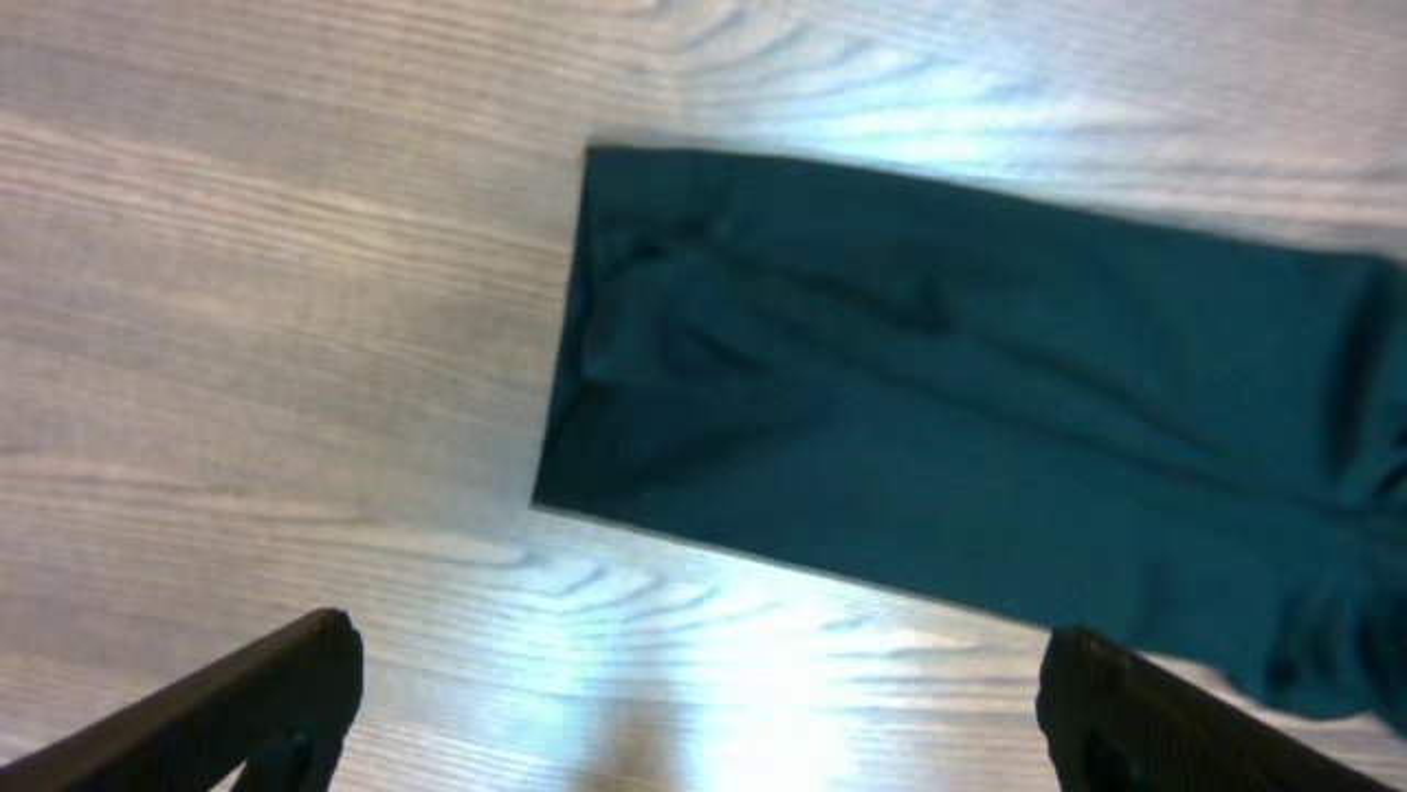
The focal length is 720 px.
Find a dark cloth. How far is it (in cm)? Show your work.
Pixel: (1007, 405)
Edge pixels: (969, 603), (1037, 203)
Apparent span = √((1037 - 969)² + (603 - 203)²) = 406 px
Real span ≈ 21.1 cm
Depth = focal length · real span / apparent span = 720 · 21.1 / 406 = 37.4 cm
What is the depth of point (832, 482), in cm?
37.3
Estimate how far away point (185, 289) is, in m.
0.352
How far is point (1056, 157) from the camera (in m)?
0.344
